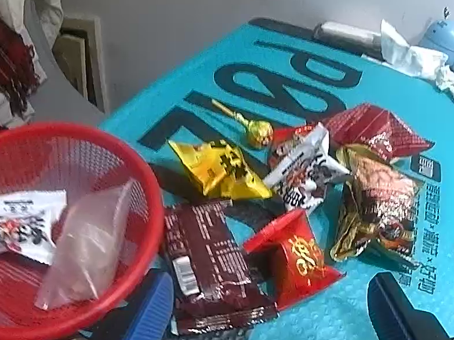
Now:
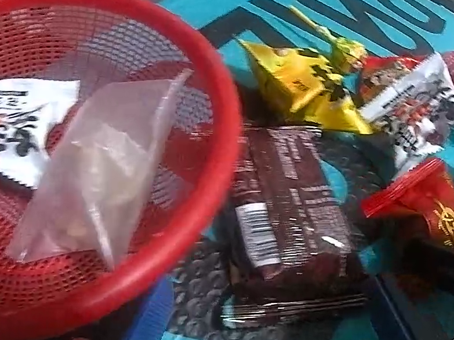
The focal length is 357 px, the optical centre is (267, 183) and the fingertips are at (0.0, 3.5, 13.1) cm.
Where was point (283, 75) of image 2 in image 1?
[200, 166]
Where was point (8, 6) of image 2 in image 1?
[8, 140]
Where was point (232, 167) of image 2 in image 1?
[161, 240]
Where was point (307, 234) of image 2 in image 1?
[216, 272]
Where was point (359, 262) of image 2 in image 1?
[256, 287]
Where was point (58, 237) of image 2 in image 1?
[67, 293]
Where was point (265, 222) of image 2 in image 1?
[189, 268]
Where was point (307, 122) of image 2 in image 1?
[220, 197]
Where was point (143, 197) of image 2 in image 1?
[113, 263]
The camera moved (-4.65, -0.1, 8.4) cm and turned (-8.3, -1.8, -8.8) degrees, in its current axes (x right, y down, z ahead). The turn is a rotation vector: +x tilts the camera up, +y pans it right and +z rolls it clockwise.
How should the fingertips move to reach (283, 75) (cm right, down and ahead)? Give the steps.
Match in image 1: (200, 166)
Lens distortion: small
With the camera's turn undone = (200, 166) rotated by (8.3, 1.8, 8.8) degrees = (218, 104)
Shift in x = 218 - 283 = -65 px
Pixels from centre = 218 - 267 = -49 px
Depth = (focal length * move right - pixels from centre * move ahead) / shift = (357 * (-4.65) - (-49) * 8.4) / (-65) = (-1660.05 - (-411.6)) / (-65) = -1248.45 / (-65) = 19.2 cm
Right of the camera: about 0.9 cm
Down from the camera: about -6.1 cm
From the fingertips = (right, down, depth) - fingertips = (0.9, -6.1, 19.2) - (0.0, 3.5, 13.1) = (0.9, -9.6, 6.1) cm
Between the fingers? no
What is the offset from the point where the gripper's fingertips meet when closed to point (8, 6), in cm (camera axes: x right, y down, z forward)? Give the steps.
Match in image 1: (8, 140)
Lens distortion: too large to triangulate
Depth: about 13.2 cm
Right of the camera: about -13.5 cm
Down from the camera: about -9.3 cm
From the fingertips = (right, down, depth) - fingertips = (-13.5, -9.3, 13.2) - (0.0, 3.5, 13.1) = (-13.5, -12.8, 0.1) cm
Between the fingers? no
